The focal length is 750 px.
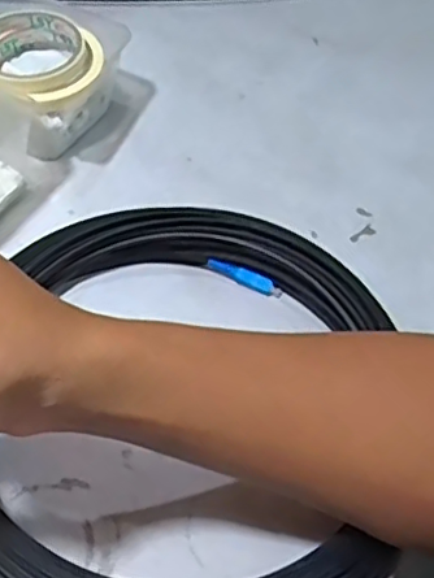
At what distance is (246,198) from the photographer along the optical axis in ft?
1.917

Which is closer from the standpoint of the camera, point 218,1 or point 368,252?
point 368,252

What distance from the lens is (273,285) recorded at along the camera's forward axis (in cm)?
51.6

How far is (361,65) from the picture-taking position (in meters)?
0.703

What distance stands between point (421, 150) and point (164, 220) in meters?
0.237

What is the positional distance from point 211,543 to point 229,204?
0.874ft

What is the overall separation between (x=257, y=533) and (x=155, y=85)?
413 millimetres

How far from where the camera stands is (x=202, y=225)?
20.44 inches

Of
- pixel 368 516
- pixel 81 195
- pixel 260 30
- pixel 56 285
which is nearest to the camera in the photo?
pixel 368 516

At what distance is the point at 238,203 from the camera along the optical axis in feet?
1.904

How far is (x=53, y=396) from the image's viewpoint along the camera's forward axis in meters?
0.290

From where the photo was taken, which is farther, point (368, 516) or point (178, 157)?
point (178, 157)

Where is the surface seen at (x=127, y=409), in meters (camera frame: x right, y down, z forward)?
(-0.037, 0.050, 0.307)

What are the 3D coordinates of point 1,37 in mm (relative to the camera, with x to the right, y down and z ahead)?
(-171, -200, 579)

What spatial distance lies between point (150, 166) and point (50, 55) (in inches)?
4.89

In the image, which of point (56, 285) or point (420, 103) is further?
point (420, 103)

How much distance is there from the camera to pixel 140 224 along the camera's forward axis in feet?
1.709

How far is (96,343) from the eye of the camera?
299mm

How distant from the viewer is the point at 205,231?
0.517 metres

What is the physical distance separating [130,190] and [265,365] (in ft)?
0.922

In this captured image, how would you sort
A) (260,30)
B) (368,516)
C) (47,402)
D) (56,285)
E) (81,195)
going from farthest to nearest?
(260,30) > (81,195) > (56,285) > (368,516) > (47,402)

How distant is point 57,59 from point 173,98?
0.360 feet

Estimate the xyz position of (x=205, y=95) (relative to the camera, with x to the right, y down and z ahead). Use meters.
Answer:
(-0.011, -0.170, 0.661)
